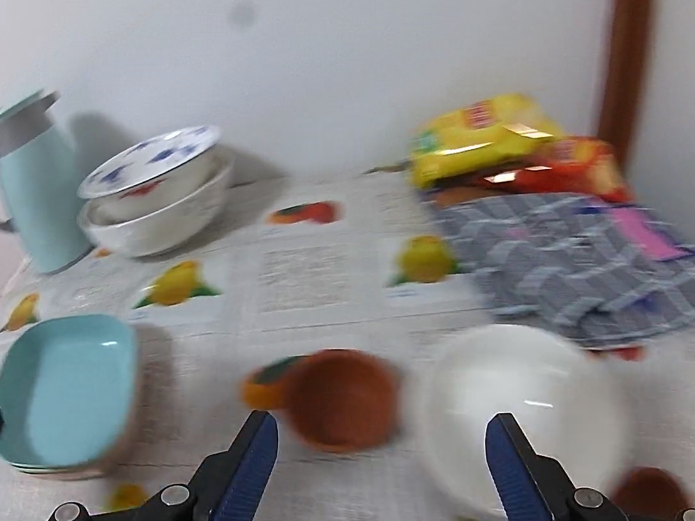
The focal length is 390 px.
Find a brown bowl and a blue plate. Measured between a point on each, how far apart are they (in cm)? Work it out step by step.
Brown bowl: pixel (340, 396), depth ≈ 25.6 cm
Blue plate: pixel (67, 379), depth ≈ 25.8 cm
Gap in the image plane ≈ 24.6 cm
Depth gap = 25.8 − 25.6 = 0.2 cm
Distance = √(gap in the image plane² + depth gap²) = √(24.6² + 0.2²) = 24.6 cm
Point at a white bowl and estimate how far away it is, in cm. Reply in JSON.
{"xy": [156, 233], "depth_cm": 35.0}
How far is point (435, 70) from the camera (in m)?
0.468
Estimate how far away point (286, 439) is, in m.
0.248
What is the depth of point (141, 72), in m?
0.380
